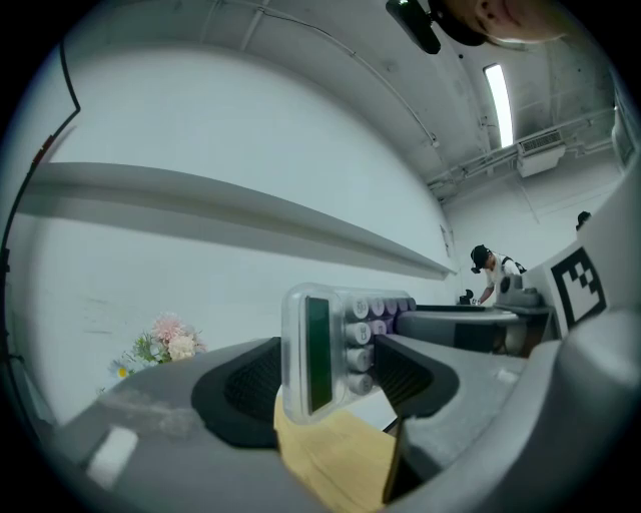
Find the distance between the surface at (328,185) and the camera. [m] 0.64 m
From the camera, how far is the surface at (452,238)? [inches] 94 in
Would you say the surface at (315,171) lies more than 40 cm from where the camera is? Yes
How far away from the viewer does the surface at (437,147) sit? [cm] 153 cm
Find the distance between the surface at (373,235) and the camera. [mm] 791 mm
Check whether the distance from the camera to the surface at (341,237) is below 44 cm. No
